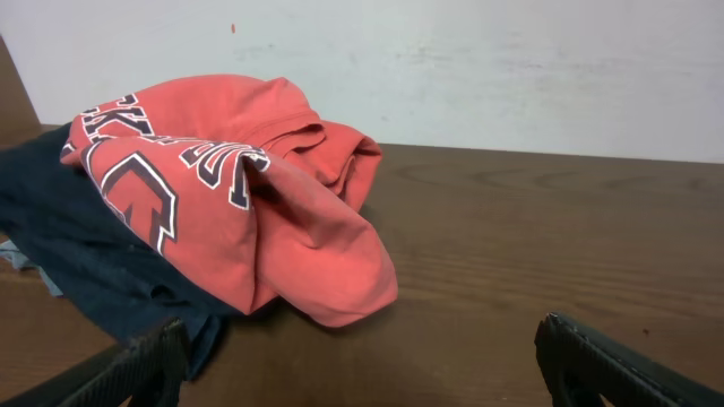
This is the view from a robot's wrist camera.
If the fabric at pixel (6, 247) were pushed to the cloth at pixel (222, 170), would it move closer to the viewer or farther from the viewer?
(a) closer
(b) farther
a

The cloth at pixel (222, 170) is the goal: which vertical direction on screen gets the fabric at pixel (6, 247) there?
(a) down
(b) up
b

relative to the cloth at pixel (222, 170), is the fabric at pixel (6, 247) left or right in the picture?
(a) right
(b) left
b

